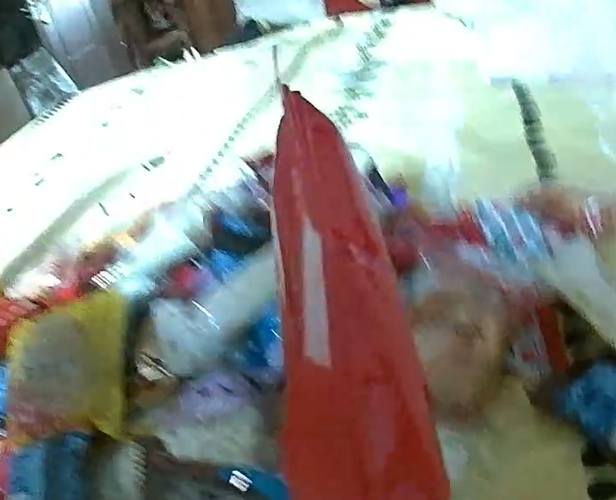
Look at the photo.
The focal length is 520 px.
Q: depth of the spot at (x=458, y=198)
A: 40.1 cm
Q: How far does the spot at (x=549, y=480) lie from the point of view of this shot?
A: 19.2 cm
Q: Taking the spot at (x=136, y=356) as the reference, how far behind it is the spot at (x=213, y=4) in depth?
A: 180.2 cm
Q: Guess how far the spot at (x=574, y=141) is from the lens.
A: 44.7 cm
Q: Which sits in front relative to the camera, the spot at (x=44, y=140) or the spot at (x=489, y=178)?
A: the spot at (x=489, y=178)
Q: what is distance between the spot at (x=213, y=4) and the spot at (x=549, y=480)
A: 229.8 cm
Q: Estimate the distance that separates the spot at (x=574, y=141) and the spot at (x=136, y=356).
A: 41.8 cm
